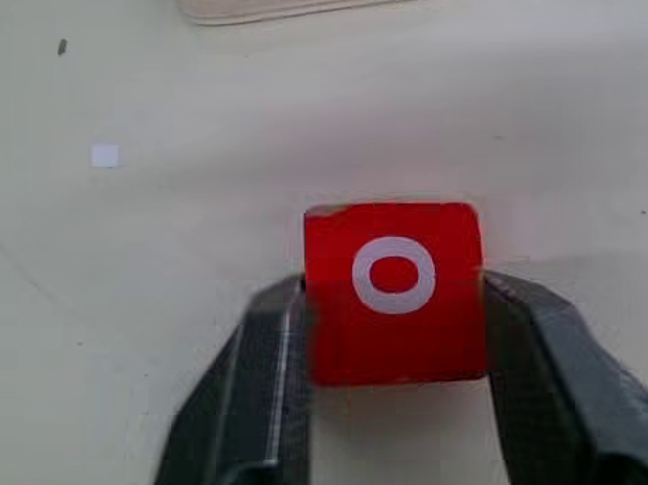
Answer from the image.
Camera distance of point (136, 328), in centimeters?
Seen from the camera, point (136, 328) lies at a depth of 10.5 centimeters.

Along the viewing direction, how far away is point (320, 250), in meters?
Relative to the camera, point (320, 250) sits at a depth of 0.096 meters.

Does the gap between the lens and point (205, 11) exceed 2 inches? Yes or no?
yes

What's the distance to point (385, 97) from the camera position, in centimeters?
Point (385, 97) is at a depth of 11.6 centimeters.

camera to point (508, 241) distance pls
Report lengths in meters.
The estimated depth of point (508, 241) from the camera is 0.111 meters.

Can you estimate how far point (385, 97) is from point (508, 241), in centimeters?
From point (508, 241) to point (385, 97) it is 3.9 centimeters.

